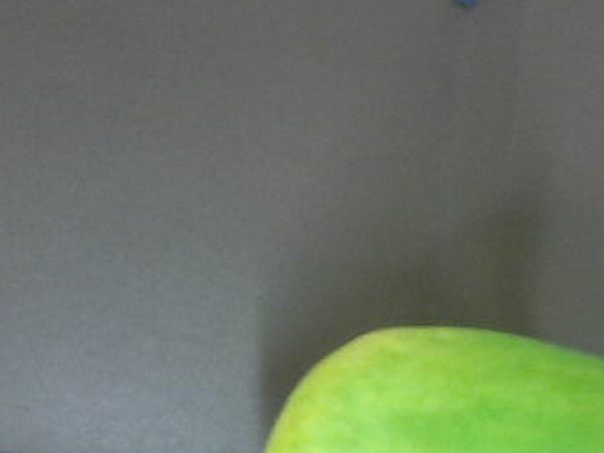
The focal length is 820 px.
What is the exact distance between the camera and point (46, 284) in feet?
0.539

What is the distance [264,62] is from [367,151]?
24 mm

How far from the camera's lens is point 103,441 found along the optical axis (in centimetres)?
16.7

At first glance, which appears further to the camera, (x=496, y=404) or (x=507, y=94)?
(x=507, y=94)

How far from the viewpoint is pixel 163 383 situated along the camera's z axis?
163 mm

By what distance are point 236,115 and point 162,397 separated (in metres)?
0.057

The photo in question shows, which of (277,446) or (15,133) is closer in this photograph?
(277,446)

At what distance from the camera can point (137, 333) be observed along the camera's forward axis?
163 mm

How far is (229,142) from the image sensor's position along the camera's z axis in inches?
6.12

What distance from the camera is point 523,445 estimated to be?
0.121 metres

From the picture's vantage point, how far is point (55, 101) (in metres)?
0.159

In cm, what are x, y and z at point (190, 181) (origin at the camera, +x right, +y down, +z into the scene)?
(-2.1, -0.8, 15.7)

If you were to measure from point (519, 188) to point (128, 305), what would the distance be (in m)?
0.078

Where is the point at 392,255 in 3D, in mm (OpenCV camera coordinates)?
(17, 5, 153)

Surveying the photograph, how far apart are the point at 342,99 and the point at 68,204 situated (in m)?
0.056

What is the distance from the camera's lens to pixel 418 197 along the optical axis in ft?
0.496

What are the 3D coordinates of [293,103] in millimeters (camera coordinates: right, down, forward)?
(-1, -22, 153)

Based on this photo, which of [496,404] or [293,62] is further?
[293,62]

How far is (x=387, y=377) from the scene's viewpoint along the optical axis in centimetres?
13.4

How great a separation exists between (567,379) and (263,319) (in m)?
0.058
